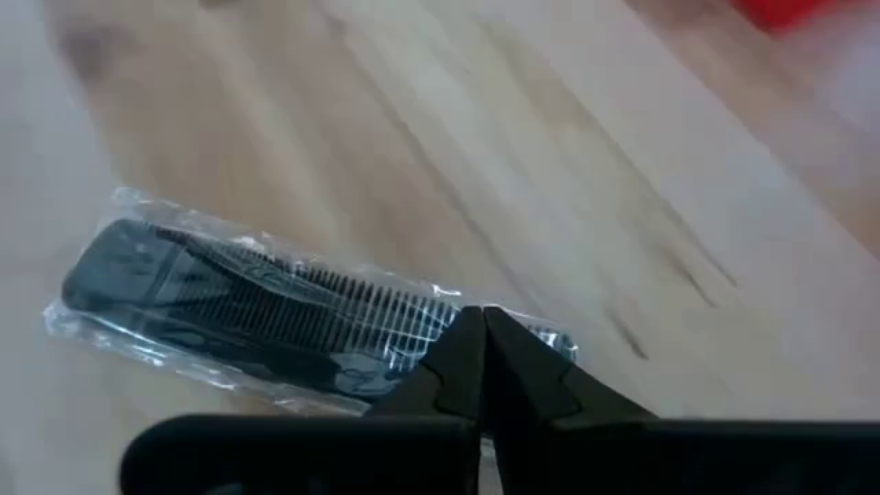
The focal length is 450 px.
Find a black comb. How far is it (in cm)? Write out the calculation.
Location: (327, 332)
Endpoints: (242, 370), (271, 257)
Span in the image = sqrt((271 - 242)**2 + (370 - 257)**2) = 117 px
Real span ~ 2.7 cm
Depth = focal length * real span / span in the image = 450 * 2.7 / 117 = 10.4 cm
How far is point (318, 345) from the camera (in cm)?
10.6
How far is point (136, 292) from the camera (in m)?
0.105
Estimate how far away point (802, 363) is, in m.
0.111
